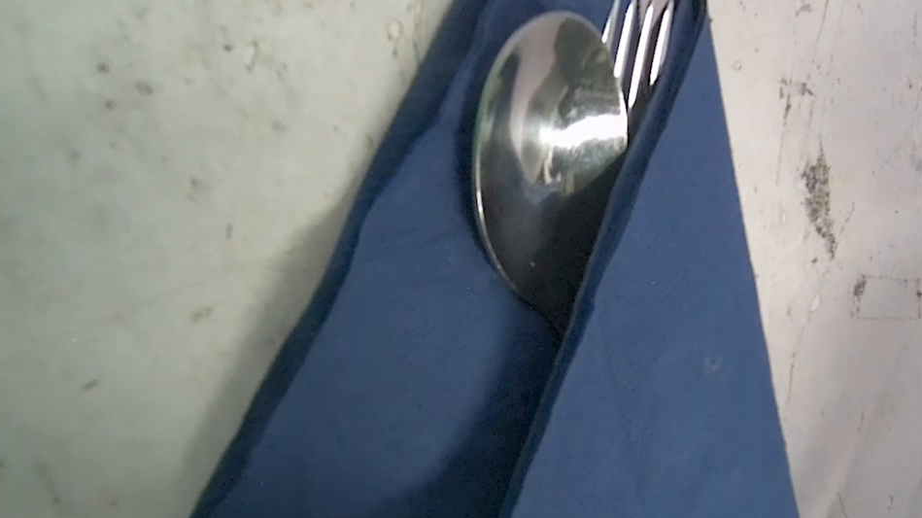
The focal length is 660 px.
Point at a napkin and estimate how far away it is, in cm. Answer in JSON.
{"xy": [484, 501], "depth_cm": 11.0}
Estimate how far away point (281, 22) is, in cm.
9.5
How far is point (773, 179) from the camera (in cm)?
17.5
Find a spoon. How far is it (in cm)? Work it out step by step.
Position in the image: (548, 117)
Endpoints: (502, 278), (585, 20)
Span in pixels = √((585 − 502)² + (278 − 20)²) = 271 px
Physical span ≈ 4.5 cm
Distance from the camera = focal length × physical span / span in pixels = 660 × 4.5 / 271 = 11.0 cm
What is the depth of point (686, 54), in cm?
13.7
